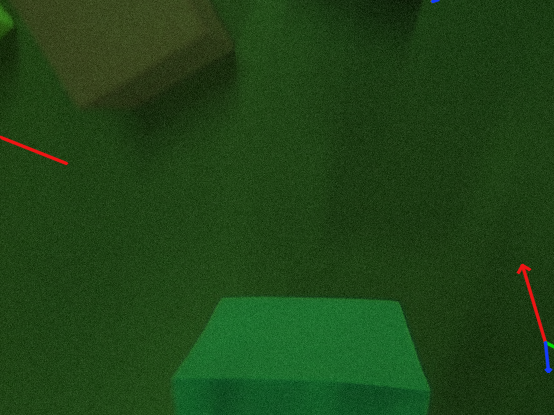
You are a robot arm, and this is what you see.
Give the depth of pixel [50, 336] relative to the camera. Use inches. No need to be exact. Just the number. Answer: 12
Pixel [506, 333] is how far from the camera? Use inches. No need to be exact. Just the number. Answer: 11
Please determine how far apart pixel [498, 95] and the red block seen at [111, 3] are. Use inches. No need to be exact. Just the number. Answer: 7
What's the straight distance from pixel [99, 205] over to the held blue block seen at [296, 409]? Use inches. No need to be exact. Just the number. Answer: 8
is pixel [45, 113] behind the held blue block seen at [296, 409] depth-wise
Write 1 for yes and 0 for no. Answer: 1
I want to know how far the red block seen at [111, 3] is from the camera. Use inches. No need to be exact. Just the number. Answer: 8
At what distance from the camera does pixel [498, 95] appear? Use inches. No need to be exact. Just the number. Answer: 10
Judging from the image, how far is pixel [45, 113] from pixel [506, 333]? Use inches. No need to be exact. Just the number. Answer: 11
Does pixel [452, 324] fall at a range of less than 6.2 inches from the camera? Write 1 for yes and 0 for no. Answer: 0
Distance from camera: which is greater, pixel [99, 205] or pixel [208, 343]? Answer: pixel [99, 205]
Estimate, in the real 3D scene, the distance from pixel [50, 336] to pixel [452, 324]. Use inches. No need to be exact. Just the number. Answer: 9
